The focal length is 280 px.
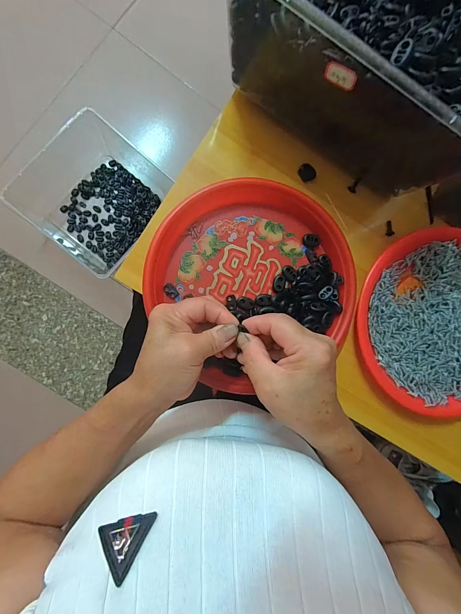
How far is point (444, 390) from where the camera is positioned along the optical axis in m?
0.357

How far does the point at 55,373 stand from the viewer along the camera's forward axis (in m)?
0.784

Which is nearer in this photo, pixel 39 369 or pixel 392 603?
pixel 392 603

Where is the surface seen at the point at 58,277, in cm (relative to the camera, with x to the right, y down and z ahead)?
(-49.7, -8.6, 80.9)

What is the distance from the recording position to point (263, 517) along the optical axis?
19.3cm

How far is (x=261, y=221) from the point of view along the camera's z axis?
342mm

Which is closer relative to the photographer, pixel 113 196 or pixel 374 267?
pixel 374 267

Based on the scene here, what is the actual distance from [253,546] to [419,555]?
17.6 cm

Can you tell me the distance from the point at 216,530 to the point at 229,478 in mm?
34

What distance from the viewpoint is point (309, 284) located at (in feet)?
1.098

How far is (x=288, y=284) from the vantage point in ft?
1.107

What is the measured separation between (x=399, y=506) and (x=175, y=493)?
0.709 ft

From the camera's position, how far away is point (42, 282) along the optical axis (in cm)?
78.5

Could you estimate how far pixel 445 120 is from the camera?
217 millimetres

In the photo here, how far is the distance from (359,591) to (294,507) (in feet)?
0.173

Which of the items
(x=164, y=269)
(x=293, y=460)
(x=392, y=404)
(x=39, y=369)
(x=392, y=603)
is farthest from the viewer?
(x=39, y=369)

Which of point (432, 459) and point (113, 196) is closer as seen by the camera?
point (432, 459)

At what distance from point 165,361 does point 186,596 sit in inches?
5.35

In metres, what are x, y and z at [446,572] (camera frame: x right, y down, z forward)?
(0.178, 0.219, 0.231)

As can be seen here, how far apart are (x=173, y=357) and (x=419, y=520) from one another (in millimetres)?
282

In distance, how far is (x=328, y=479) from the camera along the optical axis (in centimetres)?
22.8

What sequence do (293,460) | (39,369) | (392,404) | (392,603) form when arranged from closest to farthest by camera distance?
(392,603), (293,460), (392,404), (39,369)

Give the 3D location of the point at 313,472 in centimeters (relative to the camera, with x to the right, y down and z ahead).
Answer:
(6.8, 13.4, 22.7)
